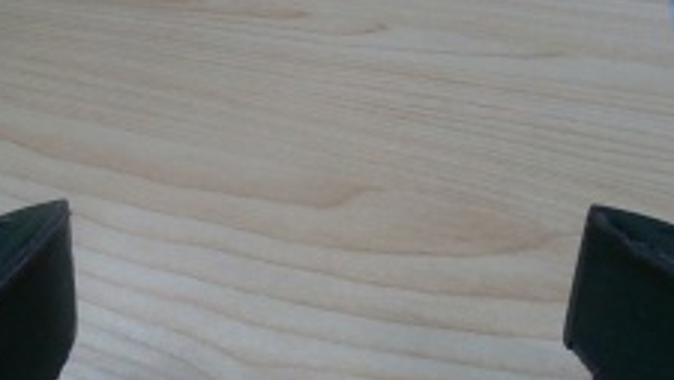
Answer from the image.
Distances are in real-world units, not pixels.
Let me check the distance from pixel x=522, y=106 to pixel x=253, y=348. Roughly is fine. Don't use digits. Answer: Thirteen centimetres.
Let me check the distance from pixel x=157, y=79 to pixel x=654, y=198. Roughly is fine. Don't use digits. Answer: Sixteen centimetres.
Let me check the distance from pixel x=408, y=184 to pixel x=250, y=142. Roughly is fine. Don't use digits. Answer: Five centimetres.
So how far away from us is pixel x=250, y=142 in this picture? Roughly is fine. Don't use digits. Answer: Twenty centimetres.
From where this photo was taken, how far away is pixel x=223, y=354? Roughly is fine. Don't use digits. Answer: Fourteen centimetres.
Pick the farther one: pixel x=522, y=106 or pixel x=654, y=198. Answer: Pixel x=522, y=106.
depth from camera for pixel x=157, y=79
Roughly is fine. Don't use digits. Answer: Twenty-two centimetres.
